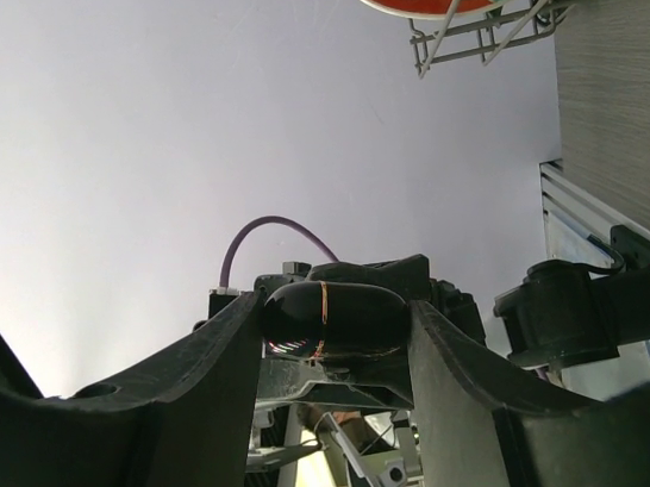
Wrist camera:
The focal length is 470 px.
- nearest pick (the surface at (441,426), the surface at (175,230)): The surface at (441,426).
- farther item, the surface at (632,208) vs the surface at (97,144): The surface at (97,144).
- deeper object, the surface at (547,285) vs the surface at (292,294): The surface at (547,285).
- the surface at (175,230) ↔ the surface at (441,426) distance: 26.8in.
